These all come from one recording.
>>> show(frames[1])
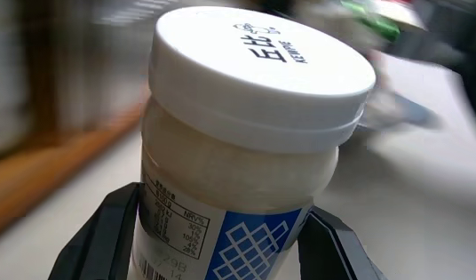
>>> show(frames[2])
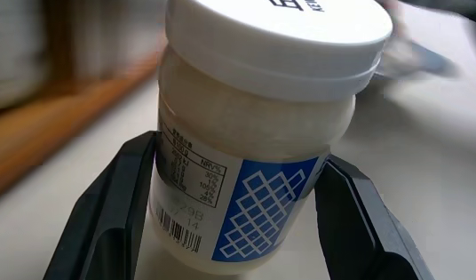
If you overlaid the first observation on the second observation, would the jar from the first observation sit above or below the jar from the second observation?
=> below
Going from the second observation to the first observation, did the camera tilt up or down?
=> up
